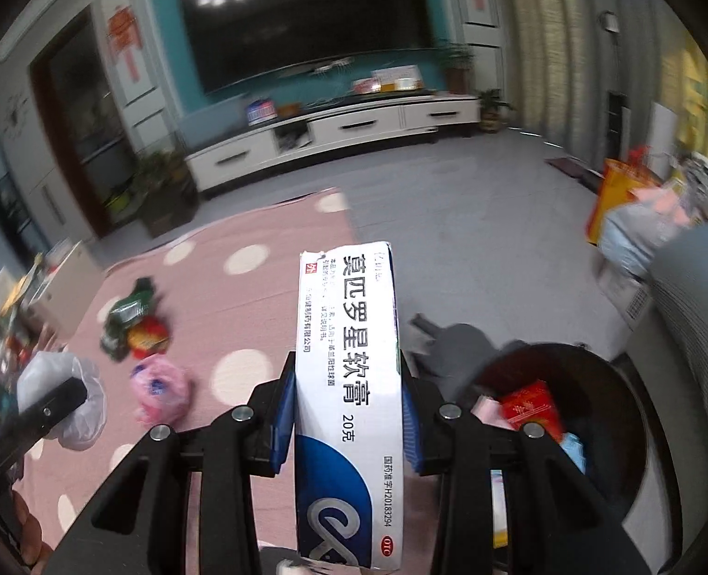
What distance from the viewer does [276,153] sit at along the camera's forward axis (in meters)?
1.603

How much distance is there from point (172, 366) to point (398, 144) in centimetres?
189.9

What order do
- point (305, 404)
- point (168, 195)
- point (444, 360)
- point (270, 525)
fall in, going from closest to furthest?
point (305, 404) < point (270, 525) < point (444, 360) < point (168, 195)

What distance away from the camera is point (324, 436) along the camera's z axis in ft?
0.293

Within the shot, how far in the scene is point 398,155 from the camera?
1.636 m

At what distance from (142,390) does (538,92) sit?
264.3cm

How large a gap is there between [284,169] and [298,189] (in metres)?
0.337

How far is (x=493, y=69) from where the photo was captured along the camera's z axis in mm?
1591

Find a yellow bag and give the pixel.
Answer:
[616, 194]

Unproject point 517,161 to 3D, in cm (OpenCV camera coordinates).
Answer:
(100.5, -76.9, 142.4)

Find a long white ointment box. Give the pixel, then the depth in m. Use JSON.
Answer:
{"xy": [347, 357], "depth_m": 0.099}

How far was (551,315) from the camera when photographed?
69.5cm

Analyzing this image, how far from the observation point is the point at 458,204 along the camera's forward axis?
1157mm

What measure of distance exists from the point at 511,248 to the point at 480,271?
19.2cm

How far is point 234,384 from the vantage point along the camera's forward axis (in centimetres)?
26.3

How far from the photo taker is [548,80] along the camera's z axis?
4.359ft

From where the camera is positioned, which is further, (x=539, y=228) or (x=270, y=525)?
(x=539, y=228)

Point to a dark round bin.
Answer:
(630, 403)

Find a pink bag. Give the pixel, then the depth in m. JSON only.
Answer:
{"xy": [159, 394], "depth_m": 0.215}

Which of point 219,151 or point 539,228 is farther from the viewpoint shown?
point 219,151

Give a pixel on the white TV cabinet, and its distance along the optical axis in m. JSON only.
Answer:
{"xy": [333, 125], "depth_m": 1.557}

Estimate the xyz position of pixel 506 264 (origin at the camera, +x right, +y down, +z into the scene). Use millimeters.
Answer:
(514, -77, 865)

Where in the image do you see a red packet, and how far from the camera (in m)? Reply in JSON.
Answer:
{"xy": [533, 408], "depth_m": 0.257}
